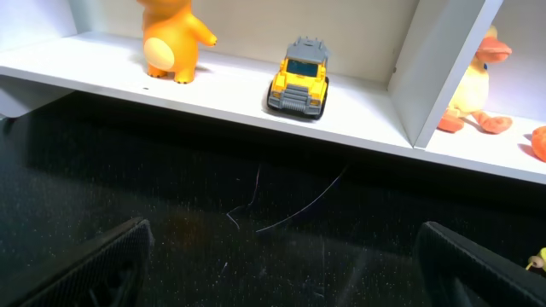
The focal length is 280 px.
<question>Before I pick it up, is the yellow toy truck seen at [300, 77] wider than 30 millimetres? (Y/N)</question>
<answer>Y</answer>
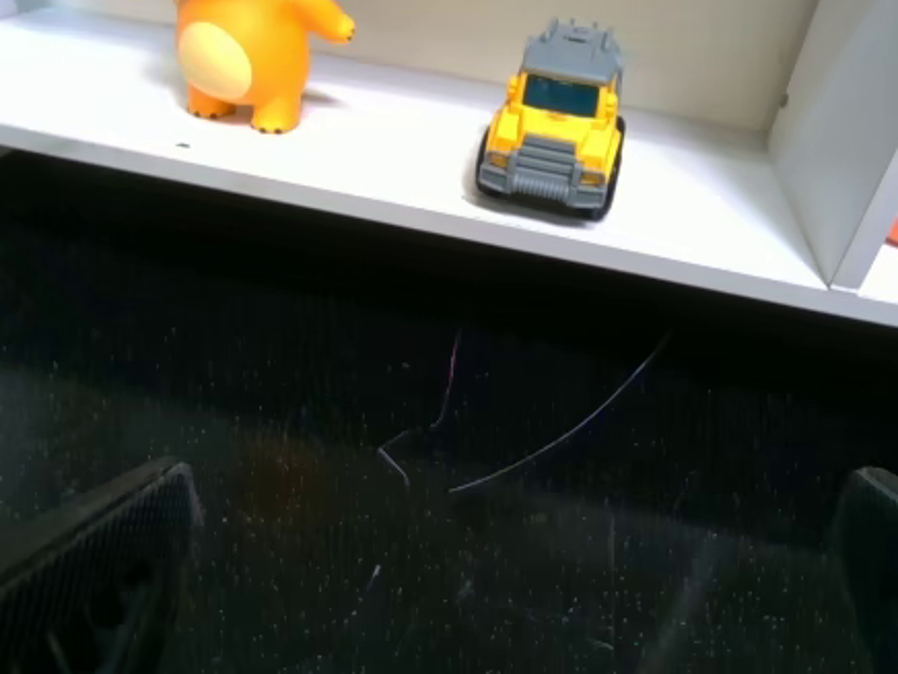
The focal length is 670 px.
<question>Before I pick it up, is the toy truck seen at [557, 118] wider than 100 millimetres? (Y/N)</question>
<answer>N</answer>
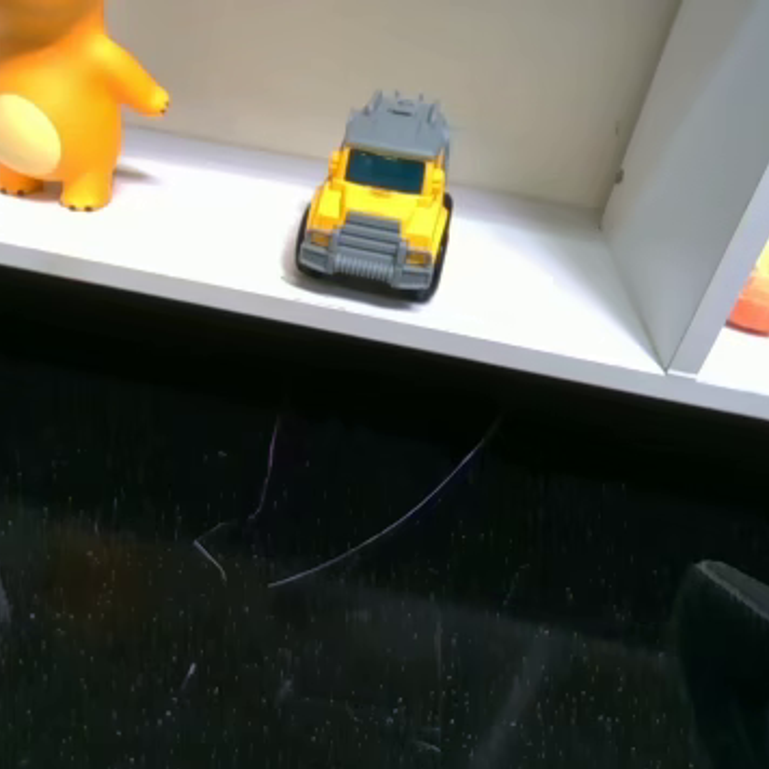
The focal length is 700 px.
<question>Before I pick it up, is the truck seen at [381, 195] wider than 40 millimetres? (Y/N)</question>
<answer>Y</answer>
